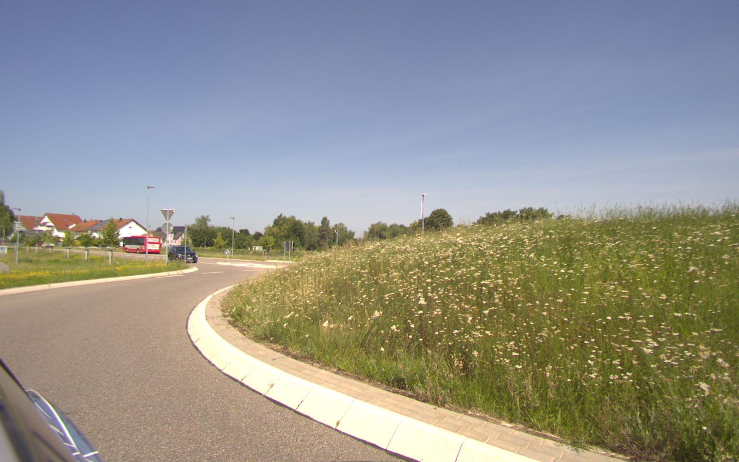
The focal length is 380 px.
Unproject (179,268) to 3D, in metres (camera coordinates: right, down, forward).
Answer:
(-11.17, 2.30, 23.28)

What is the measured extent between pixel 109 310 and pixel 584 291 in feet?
31.4

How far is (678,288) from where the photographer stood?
14.8 feet

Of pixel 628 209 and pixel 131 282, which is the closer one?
pixel 628 209

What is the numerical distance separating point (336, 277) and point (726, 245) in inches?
223

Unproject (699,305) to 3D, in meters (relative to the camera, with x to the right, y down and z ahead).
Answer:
(3.43, 0.76, 3.92)

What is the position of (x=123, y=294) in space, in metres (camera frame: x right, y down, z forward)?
(-7.67, 2.00, 12.25)

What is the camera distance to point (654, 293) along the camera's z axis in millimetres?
4216

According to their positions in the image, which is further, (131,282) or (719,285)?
(131,282)

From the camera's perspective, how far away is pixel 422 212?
36.2 metres

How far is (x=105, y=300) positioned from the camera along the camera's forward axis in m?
10.8

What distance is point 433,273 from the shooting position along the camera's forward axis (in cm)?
576

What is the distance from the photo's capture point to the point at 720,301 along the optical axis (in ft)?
13.2

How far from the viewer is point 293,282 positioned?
27.9 ft

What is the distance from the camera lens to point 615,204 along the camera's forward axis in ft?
29.0

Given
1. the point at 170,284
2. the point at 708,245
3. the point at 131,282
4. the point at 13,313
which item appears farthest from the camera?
the point at 131,282

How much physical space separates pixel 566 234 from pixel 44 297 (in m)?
14.1

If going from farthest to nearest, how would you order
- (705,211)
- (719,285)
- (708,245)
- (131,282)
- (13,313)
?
(131,282), (13,313), (705,211), (708,245), (719,285)

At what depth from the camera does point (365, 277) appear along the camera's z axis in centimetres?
610

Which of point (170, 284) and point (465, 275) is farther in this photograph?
point (170, 284)

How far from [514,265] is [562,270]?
0.77 metres

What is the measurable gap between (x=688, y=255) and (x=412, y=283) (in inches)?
150

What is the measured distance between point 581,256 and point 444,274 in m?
2.31
